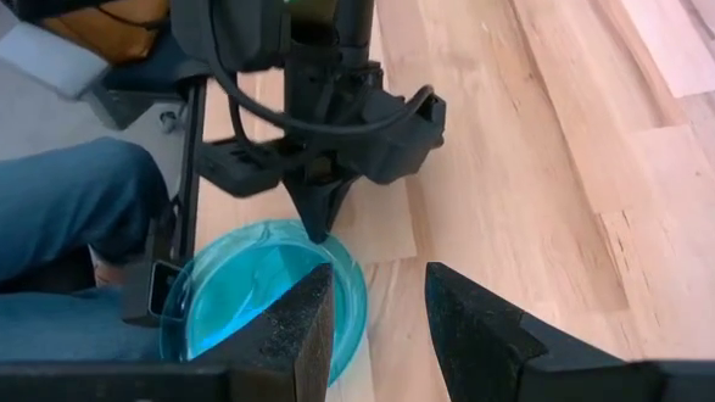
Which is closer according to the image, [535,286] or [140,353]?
[535,286]

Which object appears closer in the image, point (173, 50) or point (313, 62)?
point (313, 62)

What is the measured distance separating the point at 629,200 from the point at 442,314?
0.29 metres

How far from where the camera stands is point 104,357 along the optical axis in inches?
17.29

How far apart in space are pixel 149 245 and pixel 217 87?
7.75 inches

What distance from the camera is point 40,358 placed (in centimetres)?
43.7

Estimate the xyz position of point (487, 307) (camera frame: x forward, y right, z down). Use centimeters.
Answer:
(7.7, 2.5, 2.1)

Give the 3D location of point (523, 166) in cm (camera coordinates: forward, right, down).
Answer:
(33.2, 13.8, -2.9)

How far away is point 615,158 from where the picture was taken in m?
0.32

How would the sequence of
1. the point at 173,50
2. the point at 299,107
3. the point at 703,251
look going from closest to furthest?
the point at 299,107 → the point at 703,251 → the point at 173,50

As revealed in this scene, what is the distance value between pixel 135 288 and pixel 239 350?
0.880 ft

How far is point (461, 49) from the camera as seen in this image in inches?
15.52

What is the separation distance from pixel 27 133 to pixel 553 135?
1914 millimetres

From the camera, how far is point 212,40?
0.612ft

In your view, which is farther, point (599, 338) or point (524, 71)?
point (524, 71)

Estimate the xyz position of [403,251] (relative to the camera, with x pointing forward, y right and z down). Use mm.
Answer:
(318, 37, 41)

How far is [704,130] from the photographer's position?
1.051ft

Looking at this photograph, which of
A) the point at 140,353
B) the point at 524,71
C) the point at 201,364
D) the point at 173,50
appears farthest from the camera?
the point at 173,50

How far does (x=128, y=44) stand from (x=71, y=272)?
460mm

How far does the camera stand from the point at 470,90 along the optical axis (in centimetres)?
37.2

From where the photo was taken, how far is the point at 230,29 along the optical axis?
0.18 metres

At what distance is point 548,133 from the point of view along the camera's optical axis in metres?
0.34

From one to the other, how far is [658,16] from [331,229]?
360mm
